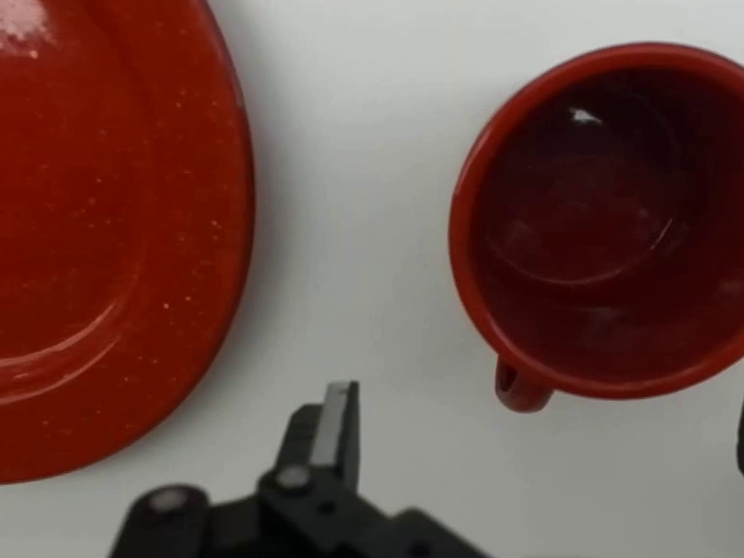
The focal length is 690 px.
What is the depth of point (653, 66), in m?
0.167
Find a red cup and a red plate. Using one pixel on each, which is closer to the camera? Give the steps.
Red cup: pixel (635, 225), depth ≈ 25.4 cm
Red plate: pixel (25, 302), depth ≈ 28.0 cm
Depths: 25.4 < 28.0
Closer: red cup
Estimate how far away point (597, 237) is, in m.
0.256
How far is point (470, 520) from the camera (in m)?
0.306
